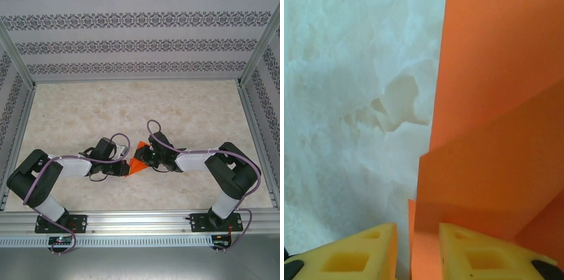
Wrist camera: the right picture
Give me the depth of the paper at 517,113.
About 7.8 cm
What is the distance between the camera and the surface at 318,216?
About 23.6 cm
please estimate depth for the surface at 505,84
About 8.1 cm
